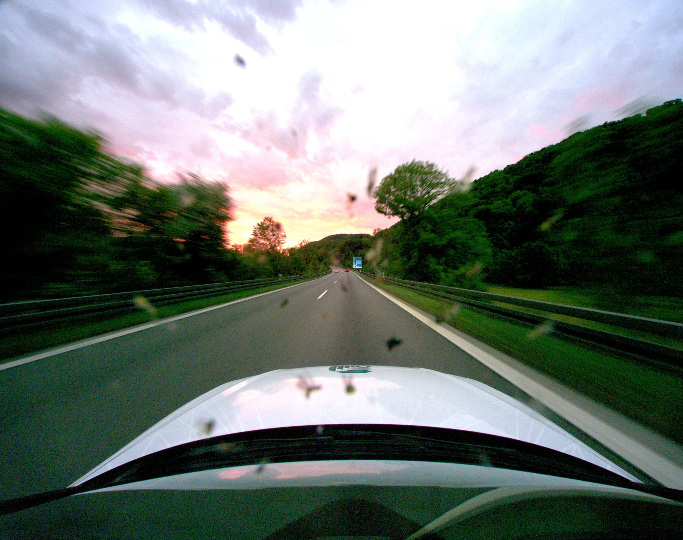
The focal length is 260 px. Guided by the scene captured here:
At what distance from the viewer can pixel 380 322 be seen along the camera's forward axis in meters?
7.36

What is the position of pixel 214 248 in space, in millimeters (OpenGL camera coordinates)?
(-9021, 1380, -17552)

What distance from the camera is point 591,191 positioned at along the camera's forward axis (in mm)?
10268

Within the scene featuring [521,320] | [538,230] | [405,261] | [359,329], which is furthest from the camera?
[405,261]

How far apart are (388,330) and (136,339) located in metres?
5.84

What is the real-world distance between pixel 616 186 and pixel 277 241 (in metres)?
44.1

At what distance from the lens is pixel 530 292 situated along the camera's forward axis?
73.7 metres

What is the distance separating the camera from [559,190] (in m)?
11.1

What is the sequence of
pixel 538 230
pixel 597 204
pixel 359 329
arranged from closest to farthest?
pixel 359 329
pixel 597 204
pixel 538 230

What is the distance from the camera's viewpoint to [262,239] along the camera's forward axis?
1755 inches

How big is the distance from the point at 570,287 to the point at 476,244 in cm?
1973

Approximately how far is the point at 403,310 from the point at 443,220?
2577 cm

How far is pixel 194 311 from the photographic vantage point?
970 centimetres

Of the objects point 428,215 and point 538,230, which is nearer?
point 538,230

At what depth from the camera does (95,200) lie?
11.4 meters

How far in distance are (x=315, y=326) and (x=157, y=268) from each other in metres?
12.5

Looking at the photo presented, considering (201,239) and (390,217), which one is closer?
(201,239)

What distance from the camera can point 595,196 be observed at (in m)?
10.1

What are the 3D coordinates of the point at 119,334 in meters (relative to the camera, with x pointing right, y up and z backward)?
(-5.54, -1.60, -6.23)

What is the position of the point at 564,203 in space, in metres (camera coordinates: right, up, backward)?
(9.68, 2.86, -11.34)

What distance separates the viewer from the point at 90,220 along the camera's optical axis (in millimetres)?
13429

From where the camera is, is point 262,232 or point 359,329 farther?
point 262,232

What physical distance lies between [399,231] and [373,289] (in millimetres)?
21887
